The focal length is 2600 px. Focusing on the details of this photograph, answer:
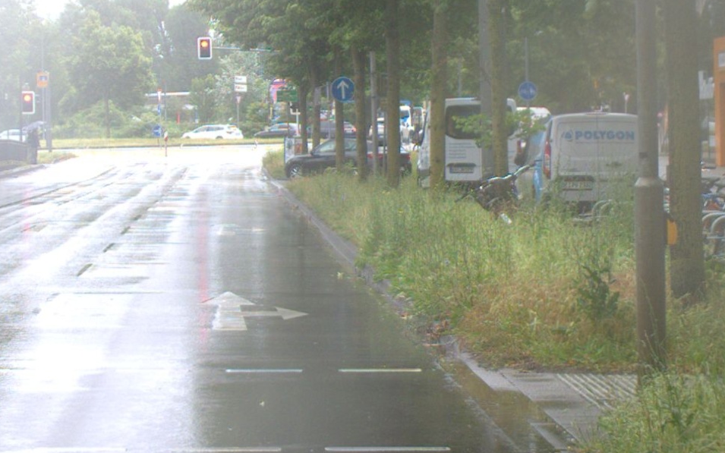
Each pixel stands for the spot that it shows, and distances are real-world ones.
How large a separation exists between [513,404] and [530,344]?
1.62 ft

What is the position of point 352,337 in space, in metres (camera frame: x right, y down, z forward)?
(-0.23, 2.65, 62.51)

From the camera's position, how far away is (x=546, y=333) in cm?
1658

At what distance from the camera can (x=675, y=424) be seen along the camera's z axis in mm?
10783

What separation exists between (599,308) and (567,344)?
59 cm

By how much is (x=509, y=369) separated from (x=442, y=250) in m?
7.13

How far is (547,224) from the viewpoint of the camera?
2552 centimetres

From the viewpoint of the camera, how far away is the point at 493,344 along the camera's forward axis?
17.2 metres

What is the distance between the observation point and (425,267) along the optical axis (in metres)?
23.3

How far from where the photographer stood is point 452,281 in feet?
68.9

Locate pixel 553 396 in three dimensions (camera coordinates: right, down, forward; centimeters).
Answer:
(108, 95, 1482)

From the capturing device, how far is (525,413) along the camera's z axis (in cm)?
1667

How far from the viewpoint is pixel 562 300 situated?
1702 cm

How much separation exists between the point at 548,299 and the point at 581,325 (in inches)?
28.5

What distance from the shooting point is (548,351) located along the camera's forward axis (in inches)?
643

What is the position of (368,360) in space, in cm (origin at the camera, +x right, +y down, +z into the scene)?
(14, 321, 6267)
